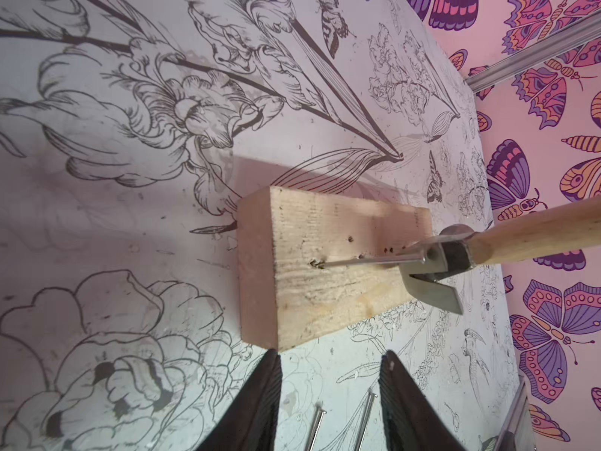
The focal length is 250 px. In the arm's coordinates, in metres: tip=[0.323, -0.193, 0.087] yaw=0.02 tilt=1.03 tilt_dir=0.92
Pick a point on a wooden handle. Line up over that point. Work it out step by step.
Wooden handle: at (568, 221)
Spot straight below the gripper: (252, 344)
Error right in the picture ≈ 0.096 m
Error up in the picture ≈ 0.057 m
Picture right, in the arm's axes = (cos(yaw), sin(yaw)) = (cos(0.02), sin(0.02)) = (1.000, 0.020)
Picture up, in the arm's axes = (-sin(yaw), cos(yaw)) = (-0.020, 1.000)
Move = error right × picture right + error up × picture up = 0.096 × (1.000, 0.020) + 0.057 × (-0.020, 1.000) = (0.095, 0.059) m
Target = tip + move = (0.323, -0.193) + (0.095, 0.059) = (0.418, -0.134) m
Distance to move = √(0.095² + 0.059²) = 0.112 m
Lined up before the move (within 0.02 m)? 0.112 ≥ 0.02, so no
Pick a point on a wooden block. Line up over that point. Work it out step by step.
Wooden block: at (298, 227)
Spot straight below the gripper: (252, 344)
Error right in the picture ≈ 0.009 m
Error up in the picture ≈ 0.058 m
Picture right, in the arm's axes = (cos(yaw), sin(yaw)) = (cos(0.02), sin(0.02)) = (1.000, 0.020)
Picture up, in the arm's axes = (-sin(yaw), cos(yaw)) = (-0.020, 1.000)
Move = error right × picture right + error up × picture up = 0.009 × (1.000, 0.020) + 0.058 × (-0.020, 1.000) = (0.008, 0.058) m
Target = tip + move = (0.323, -0.193) + (0.008, 0.058) = (0.331, -0.135) m
Distance to move = √(0.008² + 0.058²) = 0.059 m
Lined up before the move (within 0.02 m)? 0.059 ≥ 0.02, so no
